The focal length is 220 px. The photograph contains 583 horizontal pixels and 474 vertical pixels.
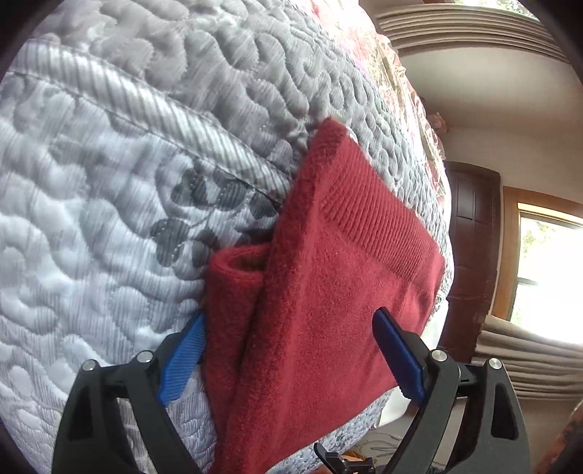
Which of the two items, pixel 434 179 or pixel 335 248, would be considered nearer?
pixel 335 248

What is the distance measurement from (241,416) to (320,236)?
12.4 centimetres

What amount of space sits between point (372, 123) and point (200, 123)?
15.9 centimetres

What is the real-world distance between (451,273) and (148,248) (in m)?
0.707

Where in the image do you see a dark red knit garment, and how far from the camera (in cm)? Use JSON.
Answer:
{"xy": [328, 298], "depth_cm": 15.9}

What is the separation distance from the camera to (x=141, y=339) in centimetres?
8.3

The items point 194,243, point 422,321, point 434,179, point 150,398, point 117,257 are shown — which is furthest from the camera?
point 434,179

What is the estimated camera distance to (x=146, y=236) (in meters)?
0.082

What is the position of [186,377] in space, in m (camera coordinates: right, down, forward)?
(-0.047, 0.058, 0.080)

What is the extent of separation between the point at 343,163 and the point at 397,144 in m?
0.121

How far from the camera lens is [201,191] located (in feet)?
0.311

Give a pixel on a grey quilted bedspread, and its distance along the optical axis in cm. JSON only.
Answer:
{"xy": [109, 182], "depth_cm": 6.4}

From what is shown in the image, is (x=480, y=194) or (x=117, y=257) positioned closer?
(x=117, y=257)

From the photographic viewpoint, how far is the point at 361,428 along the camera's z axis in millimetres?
414

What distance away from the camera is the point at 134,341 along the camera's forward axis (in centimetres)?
8.0

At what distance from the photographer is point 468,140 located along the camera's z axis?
1.360 meters

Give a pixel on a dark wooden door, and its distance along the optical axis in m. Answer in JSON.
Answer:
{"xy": [470, 255], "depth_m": 1.177}

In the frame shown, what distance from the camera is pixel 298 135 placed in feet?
0.407

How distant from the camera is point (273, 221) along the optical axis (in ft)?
0.424

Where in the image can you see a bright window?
(547,274)

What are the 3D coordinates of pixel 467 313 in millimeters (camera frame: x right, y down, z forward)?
(1183, 434, 1114)
